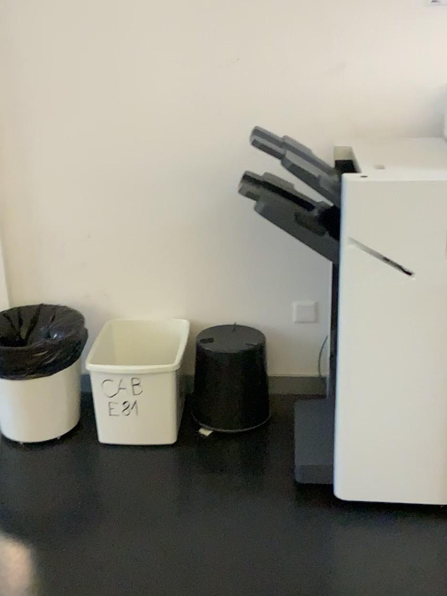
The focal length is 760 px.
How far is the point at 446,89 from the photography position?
2.29 meters

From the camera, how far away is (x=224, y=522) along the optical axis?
2254mm

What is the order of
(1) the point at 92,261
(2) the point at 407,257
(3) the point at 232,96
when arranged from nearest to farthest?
1. (2) the point at 407,257
2. (3) the point at 232,96
3. (1) the point at 92,261

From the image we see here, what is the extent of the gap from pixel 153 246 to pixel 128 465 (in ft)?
2.57

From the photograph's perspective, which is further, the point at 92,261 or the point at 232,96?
the point at 92,261

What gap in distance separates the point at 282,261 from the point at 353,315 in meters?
0.76

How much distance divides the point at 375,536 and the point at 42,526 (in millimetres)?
956

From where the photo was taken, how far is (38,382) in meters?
2.57

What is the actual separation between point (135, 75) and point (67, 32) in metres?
0.27

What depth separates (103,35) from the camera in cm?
252

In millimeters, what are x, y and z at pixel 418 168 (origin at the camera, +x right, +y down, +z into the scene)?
(516, -344, 2008)

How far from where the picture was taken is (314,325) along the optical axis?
288 cm

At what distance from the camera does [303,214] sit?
83.7 inches

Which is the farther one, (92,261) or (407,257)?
(92,261)

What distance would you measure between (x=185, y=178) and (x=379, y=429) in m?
1.10

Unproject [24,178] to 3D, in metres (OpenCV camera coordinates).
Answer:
(-0.72, -0.43, 2.72)

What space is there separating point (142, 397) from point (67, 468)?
1.10 feet

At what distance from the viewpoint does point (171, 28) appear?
250 centimetres

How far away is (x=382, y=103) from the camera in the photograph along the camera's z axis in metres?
2.55

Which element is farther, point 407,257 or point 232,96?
point 232,96

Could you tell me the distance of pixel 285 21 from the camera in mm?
2464

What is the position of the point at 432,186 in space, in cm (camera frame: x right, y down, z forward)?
(52, -28, 191)

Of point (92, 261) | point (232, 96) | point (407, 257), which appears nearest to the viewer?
point (407, 257)
